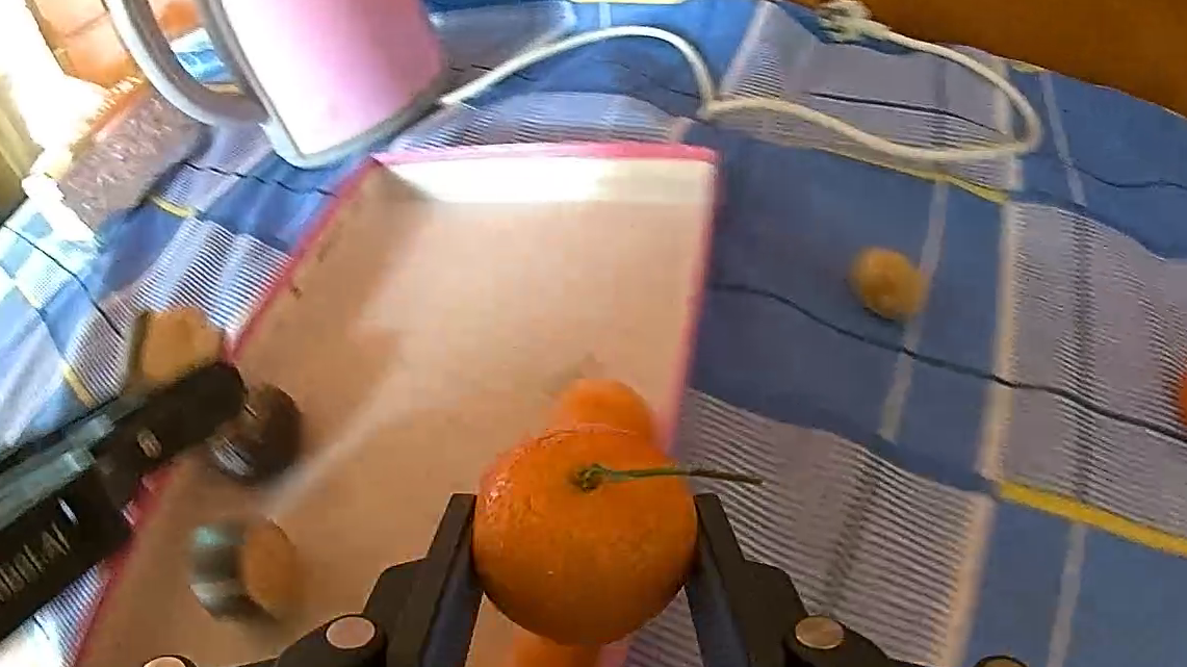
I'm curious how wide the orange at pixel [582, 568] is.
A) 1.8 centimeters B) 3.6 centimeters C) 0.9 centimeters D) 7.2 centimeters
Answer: B
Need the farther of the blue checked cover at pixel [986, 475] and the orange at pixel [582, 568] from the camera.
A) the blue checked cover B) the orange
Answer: A
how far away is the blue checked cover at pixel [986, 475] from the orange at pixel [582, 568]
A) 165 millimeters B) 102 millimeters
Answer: A
